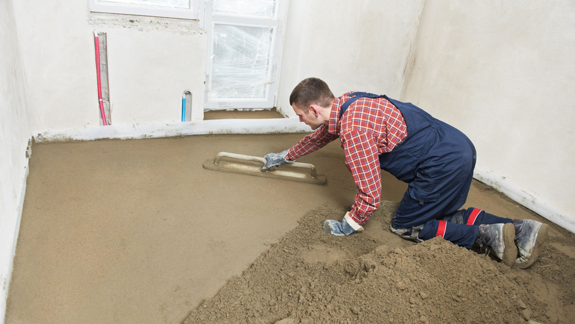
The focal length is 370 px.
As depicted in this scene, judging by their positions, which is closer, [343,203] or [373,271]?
[373,271]

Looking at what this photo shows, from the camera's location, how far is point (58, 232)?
6.15ft

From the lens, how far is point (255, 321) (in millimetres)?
1491

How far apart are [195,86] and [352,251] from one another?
6.27 ft

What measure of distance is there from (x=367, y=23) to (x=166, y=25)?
1766mm

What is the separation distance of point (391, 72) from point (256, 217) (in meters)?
2.26

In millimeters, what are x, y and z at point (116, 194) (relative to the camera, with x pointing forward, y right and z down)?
(2252, -1044, 200)

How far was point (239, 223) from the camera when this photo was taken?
2.17 metres

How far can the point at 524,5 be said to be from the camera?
8.71 feet

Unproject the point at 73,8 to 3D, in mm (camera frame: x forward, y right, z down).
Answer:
(2516, -1460, -1043)

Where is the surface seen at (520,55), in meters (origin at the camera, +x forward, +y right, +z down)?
(2.69, 1.70, -0.78)

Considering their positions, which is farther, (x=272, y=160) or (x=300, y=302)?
(x=272, y=160)

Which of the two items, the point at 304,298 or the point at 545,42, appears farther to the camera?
the point at 545,42

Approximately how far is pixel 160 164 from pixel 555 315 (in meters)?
2.47

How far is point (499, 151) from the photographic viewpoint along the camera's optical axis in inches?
114

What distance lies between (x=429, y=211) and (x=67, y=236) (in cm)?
191

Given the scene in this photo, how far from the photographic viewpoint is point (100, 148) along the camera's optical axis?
280cm

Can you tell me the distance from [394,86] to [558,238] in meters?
1.98

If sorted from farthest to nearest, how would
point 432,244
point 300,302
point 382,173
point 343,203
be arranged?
point 382,173 → point 343,203 → point 432,244 → point 300,302

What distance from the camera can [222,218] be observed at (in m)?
2.19

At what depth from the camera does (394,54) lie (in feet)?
11.8

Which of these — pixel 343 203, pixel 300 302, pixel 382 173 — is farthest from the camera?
pixel 382 173

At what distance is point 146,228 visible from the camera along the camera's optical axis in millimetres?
2006
